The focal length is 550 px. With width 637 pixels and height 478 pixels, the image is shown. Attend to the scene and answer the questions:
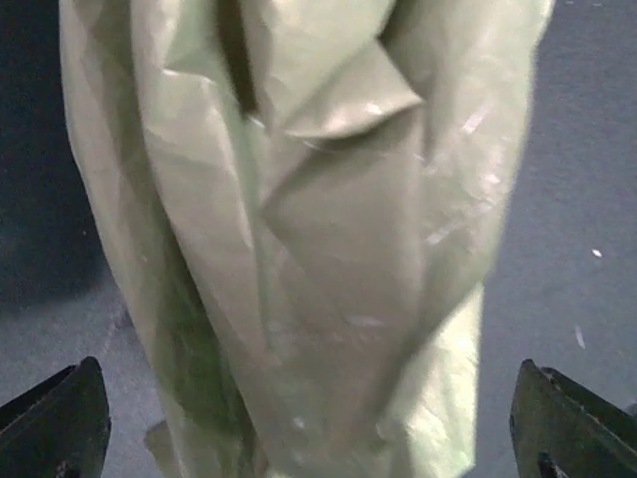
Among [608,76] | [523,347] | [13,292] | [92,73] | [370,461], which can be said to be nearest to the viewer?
[92,73]

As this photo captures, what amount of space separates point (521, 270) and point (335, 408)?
10.1 centimetres

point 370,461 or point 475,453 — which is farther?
point 475,453

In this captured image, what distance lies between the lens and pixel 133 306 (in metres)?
0.074

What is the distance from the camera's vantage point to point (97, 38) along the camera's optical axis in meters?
0.058

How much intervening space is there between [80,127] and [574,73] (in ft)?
0.407

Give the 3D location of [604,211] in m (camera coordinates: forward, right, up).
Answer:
(0.159, 0.082, 0.008)

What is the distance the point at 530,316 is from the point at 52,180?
0.132 m

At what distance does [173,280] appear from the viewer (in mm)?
73

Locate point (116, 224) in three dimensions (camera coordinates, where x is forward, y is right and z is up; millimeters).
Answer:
(67, -25, 2)

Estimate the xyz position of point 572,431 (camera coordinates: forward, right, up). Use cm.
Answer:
(7.6, 3.4, -2.6)

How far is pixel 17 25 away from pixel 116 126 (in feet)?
0.166

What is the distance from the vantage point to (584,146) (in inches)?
5.81

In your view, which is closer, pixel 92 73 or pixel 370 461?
pixel 92 73

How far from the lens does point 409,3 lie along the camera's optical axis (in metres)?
0.059

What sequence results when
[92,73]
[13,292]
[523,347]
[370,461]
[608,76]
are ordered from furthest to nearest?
[523,347], [608,76], [13,292], [370,461], [92,73]

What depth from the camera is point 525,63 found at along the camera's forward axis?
6.2 cm

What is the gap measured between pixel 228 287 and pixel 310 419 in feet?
0.072

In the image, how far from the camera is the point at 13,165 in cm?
10.2

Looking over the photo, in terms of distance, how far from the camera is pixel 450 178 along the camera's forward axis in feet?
0.199

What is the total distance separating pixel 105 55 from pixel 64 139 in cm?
5.0

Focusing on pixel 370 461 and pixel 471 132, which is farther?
pixel 370 461

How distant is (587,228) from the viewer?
15.8cm
